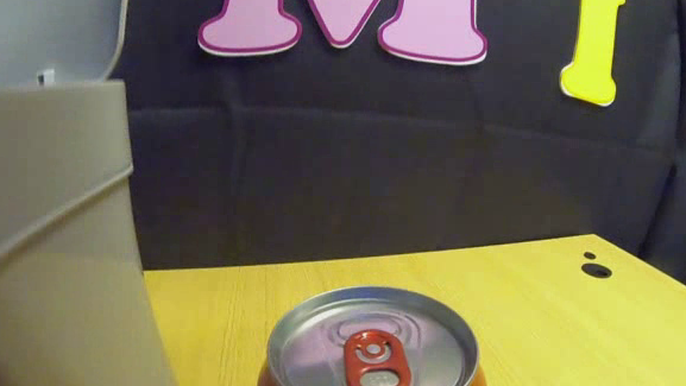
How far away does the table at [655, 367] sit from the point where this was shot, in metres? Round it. 0.28 m
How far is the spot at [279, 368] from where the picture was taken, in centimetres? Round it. 8 cm
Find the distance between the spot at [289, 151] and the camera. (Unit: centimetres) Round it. 46 cm
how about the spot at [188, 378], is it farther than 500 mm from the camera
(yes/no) no
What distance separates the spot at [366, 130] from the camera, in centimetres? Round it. 47 cm
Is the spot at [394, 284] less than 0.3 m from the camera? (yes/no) no
